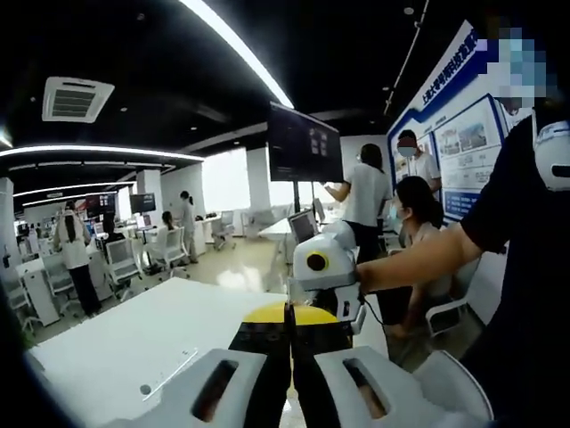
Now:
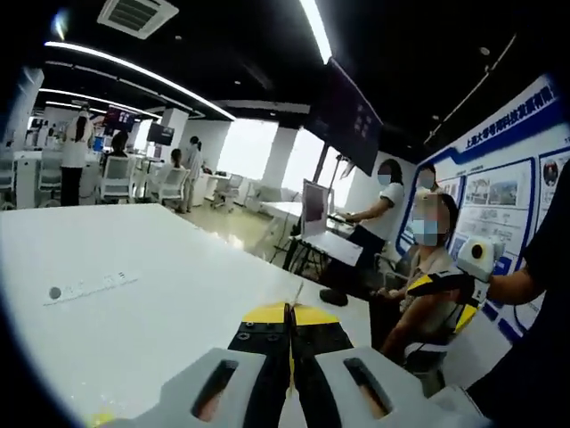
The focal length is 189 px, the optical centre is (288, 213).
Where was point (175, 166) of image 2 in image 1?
[169, 228]
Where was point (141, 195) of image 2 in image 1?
[147, 264]
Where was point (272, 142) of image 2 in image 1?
[246, 167]
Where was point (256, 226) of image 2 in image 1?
[263, 249]
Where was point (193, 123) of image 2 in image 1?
[167, 176]
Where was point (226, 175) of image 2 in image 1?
[217, 214]
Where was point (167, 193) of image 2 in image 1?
[172, 255]
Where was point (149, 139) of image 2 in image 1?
[134, 210]
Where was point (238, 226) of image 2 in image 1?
[247, 257]
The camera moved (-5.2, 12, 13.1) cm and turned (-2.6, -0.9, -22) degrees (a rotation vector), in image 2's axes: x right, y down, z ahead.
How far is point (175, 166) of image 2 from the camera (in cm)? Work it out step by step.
Same point in image 1: (169, 228)
Lens distortion: too large to triangulate
Depth by eye ~ 239.7 cm
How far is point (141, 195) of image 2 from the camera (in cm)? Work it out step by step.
Same point in image 1: (147, 264)
Lens distortion: too large to triangulate
Depth by eye ~ 298.7 cm
